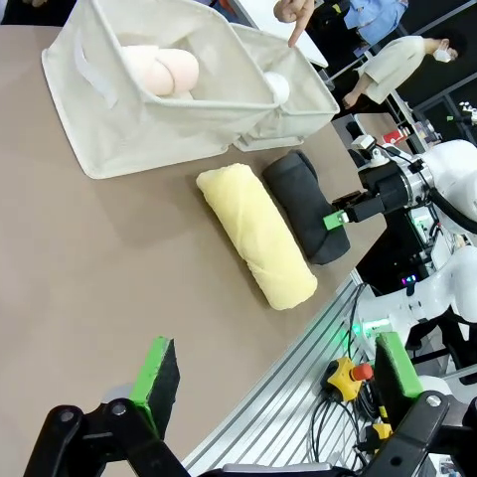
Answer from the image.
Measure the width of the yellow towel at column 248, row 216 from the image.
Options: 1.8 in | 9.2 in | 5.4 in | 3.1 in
3.1 in
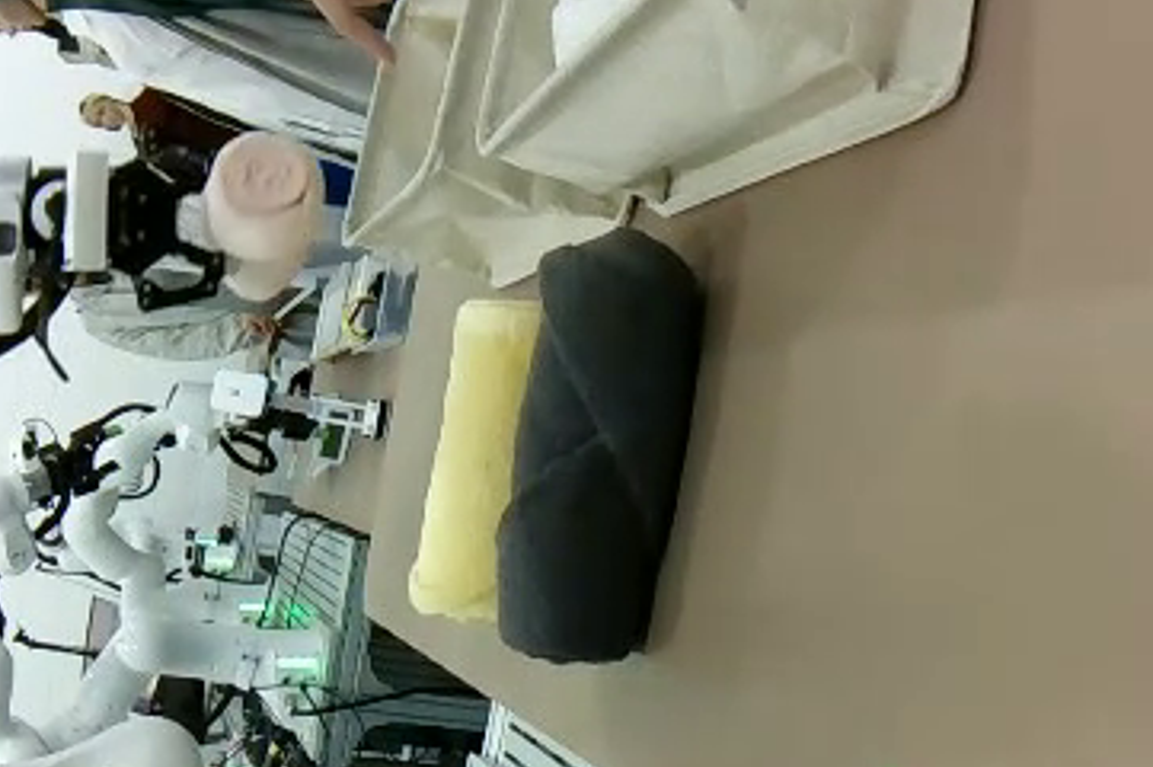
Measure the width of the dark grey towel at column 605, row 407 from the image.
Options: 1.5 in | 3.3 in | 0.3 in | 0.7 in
3.3 in
